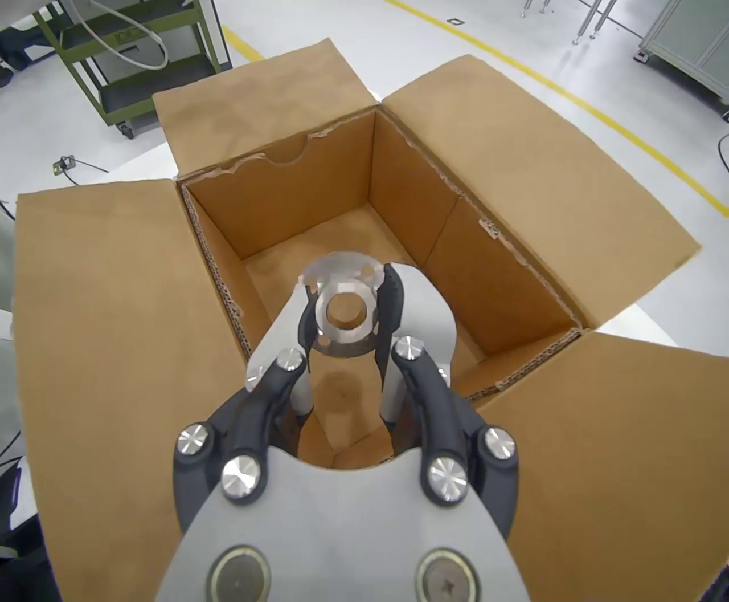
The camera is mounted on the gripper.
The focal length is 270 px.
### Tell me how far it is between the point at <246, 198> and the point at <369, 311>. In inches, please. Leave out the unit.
10.1

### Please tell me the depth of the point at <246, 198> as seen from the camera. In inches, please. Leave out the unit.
12.3

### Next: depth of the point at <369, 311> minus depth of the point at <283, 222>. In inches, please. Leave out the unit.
-9.8

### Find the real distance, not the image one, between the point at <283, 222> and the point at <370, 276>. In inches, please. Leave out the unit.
11.1

